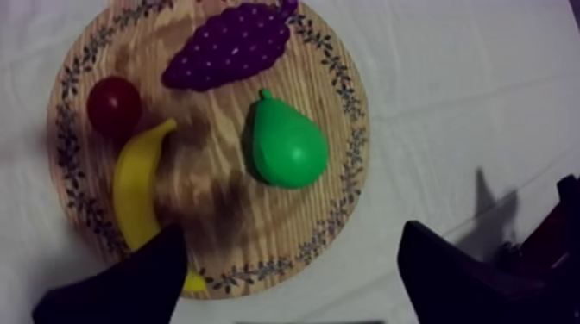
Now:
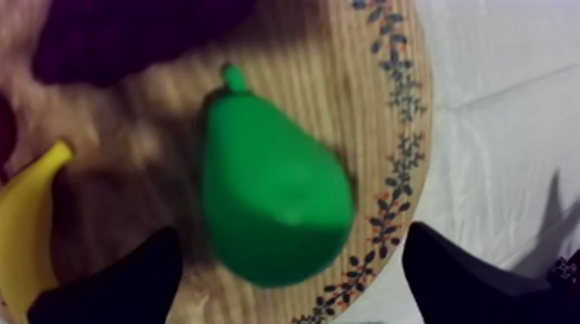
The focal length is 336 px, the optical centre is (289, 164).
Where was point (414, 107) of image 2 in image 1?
[357, 113]
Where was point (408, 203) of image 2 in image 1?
[361, 168]
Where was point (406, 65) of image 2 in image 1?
[351, 91]
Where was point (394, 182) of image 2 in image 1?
[351, 154]
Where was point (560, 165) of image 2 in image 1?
[481, 164]
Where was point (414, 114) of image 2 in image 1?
[358, 116]
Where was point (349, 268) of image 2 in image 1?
[330, 208]
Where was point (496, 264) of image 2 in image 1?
[442, 234]
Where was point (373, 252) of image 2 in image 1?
[344, 198]
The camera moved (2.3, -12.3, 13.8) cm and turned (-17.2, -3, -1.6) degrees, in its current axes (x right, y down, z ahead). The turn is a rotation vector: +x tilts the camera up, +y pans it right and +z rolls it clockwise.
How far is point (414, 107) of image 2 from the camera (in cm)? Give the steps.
Match in image 1: (357, 113)
Lens distortion: too large to triangulate
Estimated depth: about 18.3 cm
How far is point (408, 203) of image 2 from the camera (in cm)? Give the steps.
Match in image 1: (361, 168)
Lens distortion: too large to triangulate
Estimated depth: about 19.8 cm
